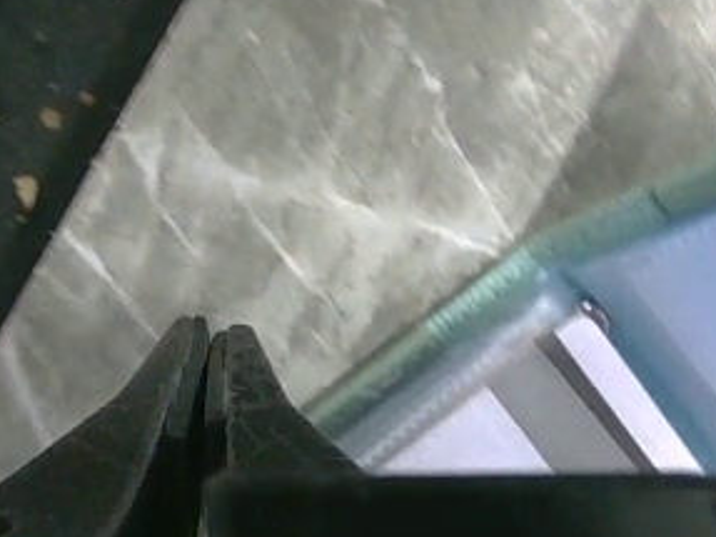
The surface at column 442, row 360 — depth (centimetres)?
16.3 centimetres
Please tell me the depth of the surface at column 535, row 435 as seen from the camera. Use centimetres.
16.3 centimetres
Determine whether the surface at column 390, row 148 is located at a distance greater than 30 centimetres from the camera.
No
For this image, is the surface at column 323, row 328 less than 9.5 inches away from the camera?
Yes
